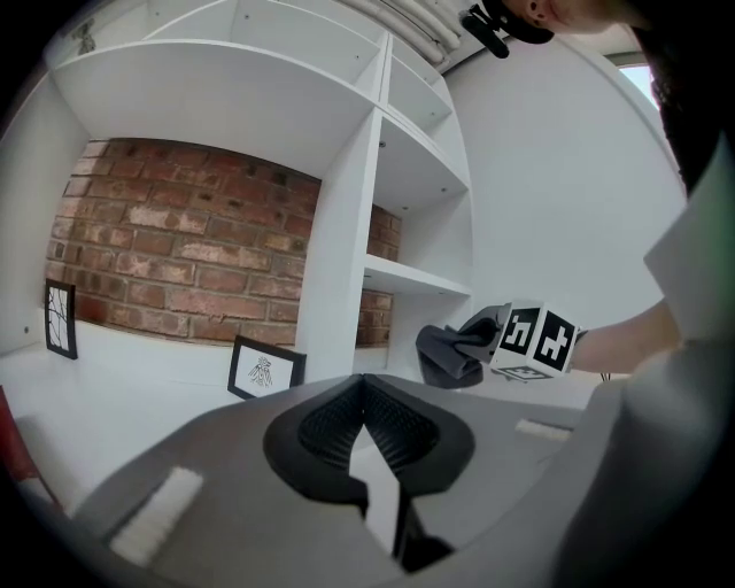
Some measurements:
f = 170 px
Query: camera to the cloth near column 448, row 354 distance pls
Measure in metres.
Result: 0.296m
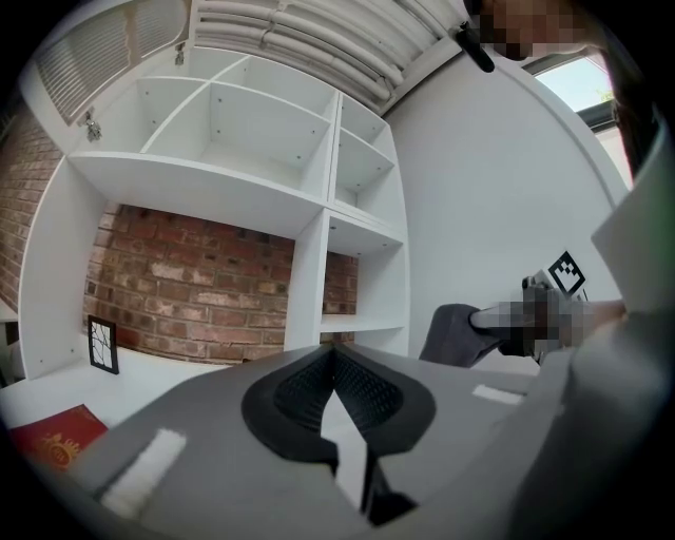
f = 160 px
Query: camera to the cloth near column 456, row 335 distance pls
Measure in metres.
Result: 0.195m
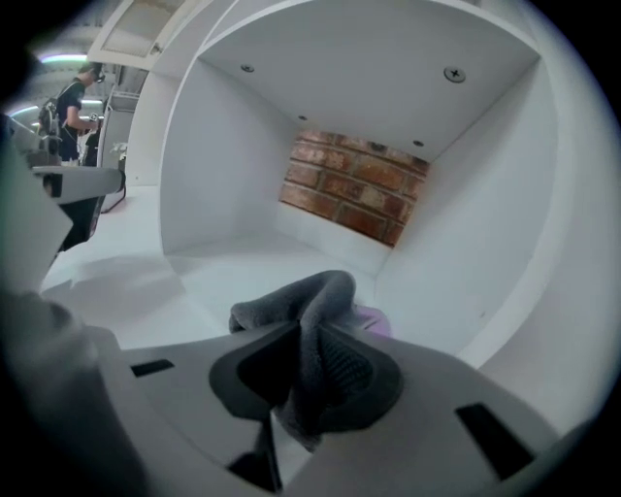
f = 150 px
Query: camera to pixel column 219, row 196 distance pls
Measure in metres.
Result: 0.185m
